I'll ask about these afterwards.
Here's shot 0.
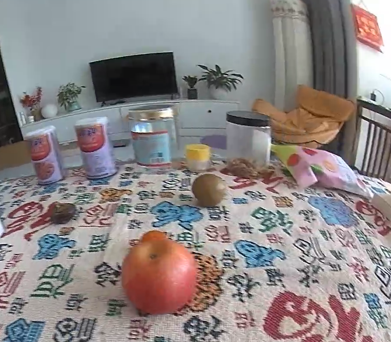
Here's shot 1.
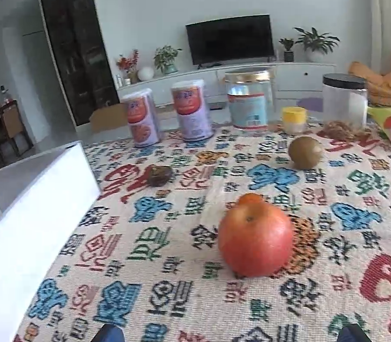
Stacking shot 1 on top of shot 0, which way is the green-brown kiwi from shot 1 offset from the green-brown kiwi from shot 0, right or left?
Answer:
Right
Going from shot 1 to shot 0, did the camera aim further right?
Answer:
Yes
